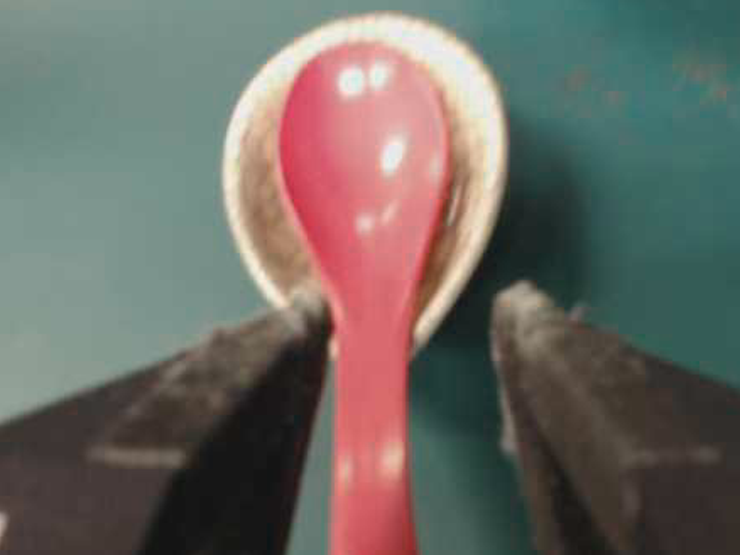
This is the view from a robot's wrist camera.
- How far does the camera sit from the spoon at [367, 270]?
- I'd estimate 0.224 m.
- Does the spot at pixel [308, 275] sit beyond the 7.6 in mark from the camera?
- yes
